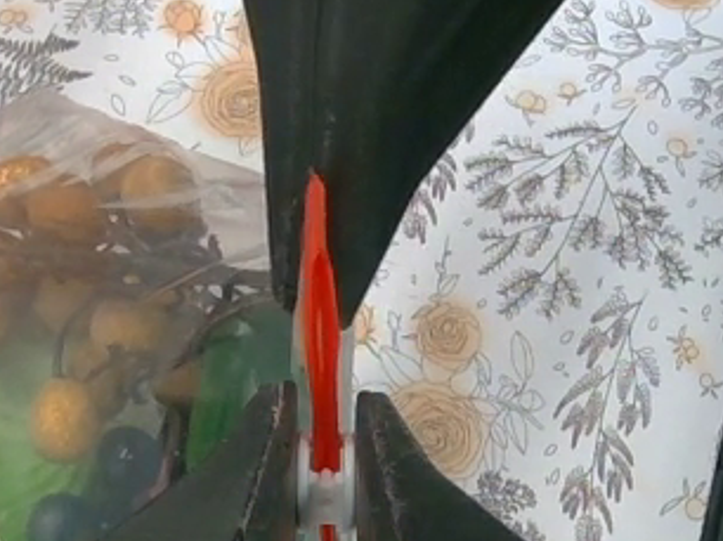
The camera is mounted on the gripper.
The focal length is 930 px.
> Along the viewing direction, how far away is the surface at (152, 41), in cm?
43.3
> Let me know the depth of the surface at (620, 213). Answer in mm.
404
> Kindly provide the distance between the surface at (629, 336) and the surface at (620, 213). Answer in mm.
56
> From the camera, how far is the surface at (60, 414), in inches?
9.8
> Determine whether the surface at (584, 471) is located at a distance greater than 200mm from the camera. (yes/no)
yes
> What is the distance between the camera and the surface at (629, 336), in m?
0.381
